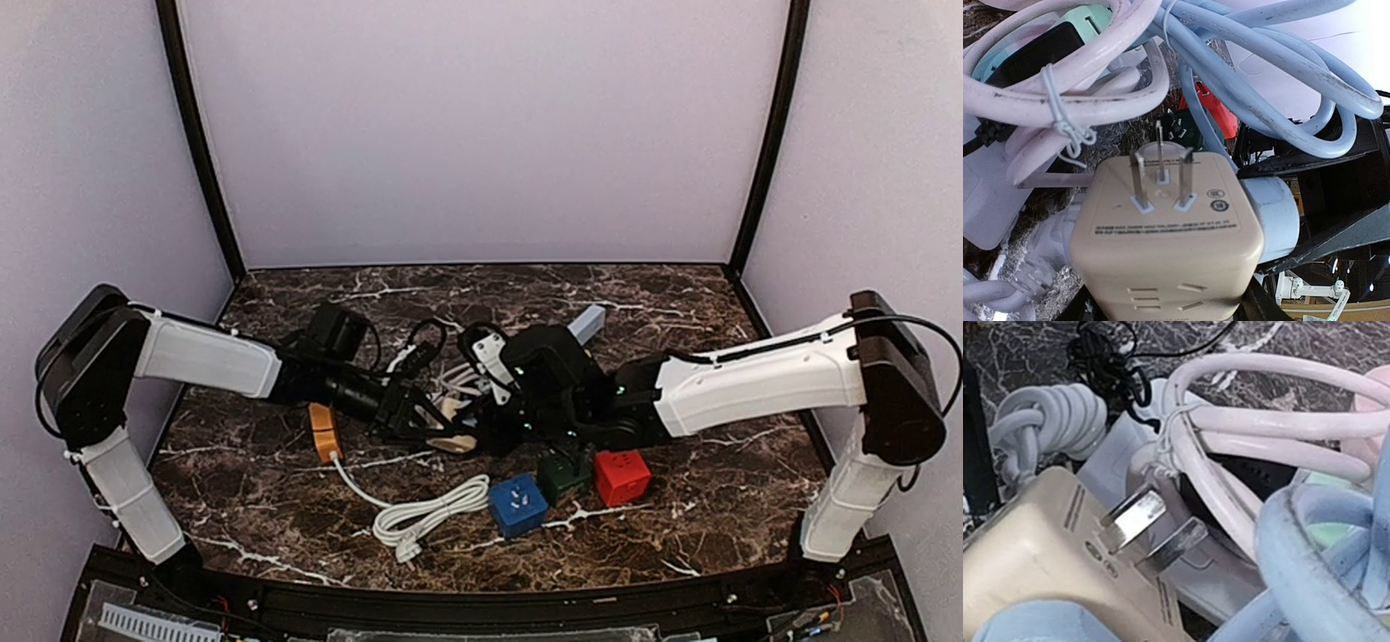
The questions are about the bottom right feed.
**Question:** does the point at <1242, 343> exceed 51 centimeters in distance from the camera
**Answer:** No.

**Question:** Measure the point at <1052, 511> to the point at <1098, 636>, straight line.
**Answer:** Approx. 3.0 centimeters.

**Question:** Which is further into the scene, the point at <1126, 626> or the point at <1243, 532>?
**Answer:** The point at <1243, 532>.

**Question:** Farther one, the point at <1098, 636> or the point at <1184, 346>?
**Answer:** The point at <1184, 346>.

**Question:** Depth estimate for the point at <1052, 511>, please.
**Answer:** Approx. 10.4 centimeters.

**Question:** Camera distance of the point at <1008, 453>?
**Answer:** Approx. 18.2 centimeters.

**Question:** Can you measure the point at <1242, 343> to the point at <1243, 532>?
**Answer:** Approx. 17.4 centimeters.

